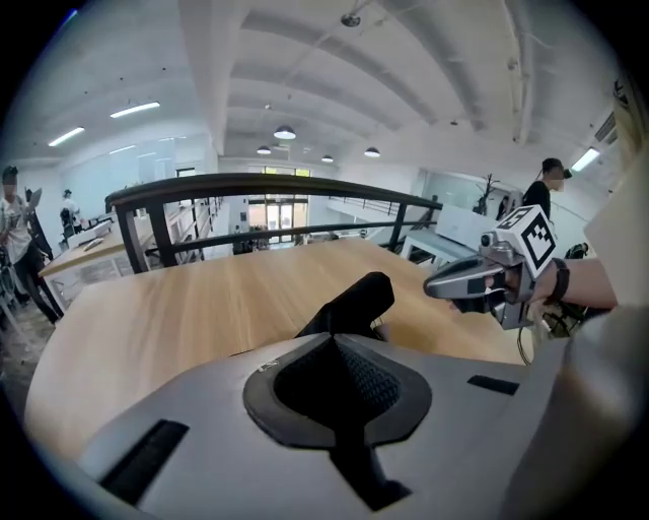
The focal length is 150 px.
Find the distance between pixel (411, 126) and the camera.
~411.8 cm.
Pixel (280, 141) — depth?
~520.5 cm.
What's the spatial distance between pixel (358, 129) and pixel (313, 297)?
~673.5 cm.
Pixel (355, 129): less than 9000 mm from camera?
Yep.
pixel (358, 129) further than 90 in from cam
Yep.
